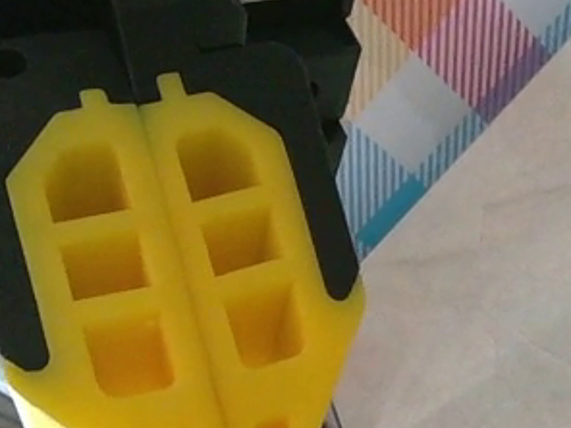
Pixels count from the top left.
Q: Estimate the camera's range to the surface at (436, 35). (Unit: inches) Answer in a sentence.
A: The distance between the lens and the surface at (436, 35) is 29.9 in.
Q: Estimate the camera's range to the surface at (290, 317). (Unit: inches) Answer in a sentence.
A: The distance between the lens and the surface at (290, 317) is 4.1 in.
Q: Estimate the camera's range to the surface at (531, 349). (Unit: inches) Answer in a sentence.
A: The distance between the lens and the surface at (531, 349) is 19.5 in.
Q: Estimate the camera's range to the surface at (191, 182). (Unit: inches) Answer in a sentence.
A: The distance between the lens and the surface at (191, 182) is 4.3 in.
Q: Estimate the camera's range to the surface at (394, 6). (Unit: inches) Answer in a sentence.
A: The distance between the lens and the surface at (394, 6) is 29.2 in.
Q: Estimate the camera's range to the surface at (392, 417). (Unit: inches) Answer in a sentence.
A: The distance between the lens and the surface at (392, 417) is 22.2 in.
